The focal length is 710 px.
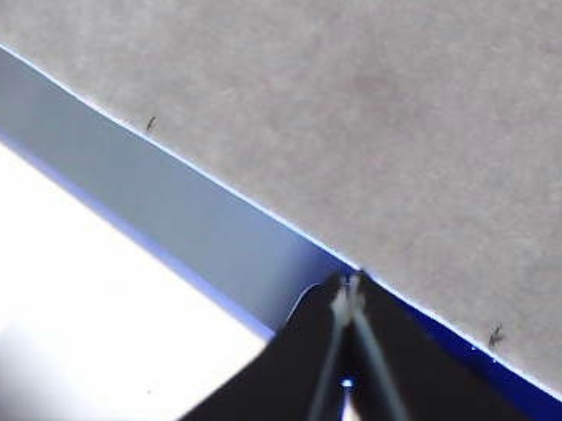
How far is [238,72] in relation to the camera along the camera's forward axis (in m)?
0.381

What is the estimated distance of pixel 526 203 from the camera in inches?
11.75

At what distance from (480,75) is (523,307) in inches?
4.15

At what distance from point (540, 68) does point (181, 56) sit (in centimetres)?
19.8

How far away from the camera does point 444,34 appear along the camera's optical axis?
0.328 m

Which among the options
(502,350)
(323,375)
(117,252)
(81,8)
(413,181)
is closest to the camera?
(323,375)

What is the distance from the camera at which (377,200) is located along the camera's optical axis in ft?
1.088

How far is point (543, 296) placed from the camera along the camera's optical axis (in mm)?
290

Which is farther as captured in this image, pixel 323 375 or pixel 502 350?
pixel 502 350

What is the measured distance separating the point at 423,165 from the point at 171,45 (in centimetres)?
16.8

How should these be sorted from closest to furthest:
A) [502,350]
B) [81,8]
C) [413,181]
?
1. [502,350]
2. [413,181]
3. [81,8]

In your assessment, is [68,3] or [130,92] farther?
[68,3]

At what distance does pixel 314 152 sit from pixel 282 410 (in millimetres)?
272

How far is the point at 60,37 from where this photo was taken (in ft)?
1.470

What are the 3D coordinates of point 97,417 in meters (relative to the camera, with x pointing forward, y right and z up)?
(0.384, -0.092, -0.104)

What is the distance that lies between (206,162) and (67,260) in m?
0.099

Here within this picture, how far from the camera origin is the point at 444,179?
31.7cm

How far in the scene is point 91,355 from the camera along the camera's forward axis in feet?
1.288

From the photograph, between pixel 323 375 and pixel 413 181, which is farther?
pixel 413 181

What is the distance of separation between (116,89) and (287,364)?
1.147 ft

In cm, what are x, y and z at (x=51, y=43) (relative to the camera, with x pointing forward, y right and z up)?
(45.1, -14.1, 10.4)

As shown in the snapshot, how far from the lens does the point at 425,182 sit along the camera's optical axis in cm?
32.2

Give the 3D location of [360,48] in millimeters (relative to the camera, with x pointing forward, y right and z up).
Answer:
(348, 39, 81)
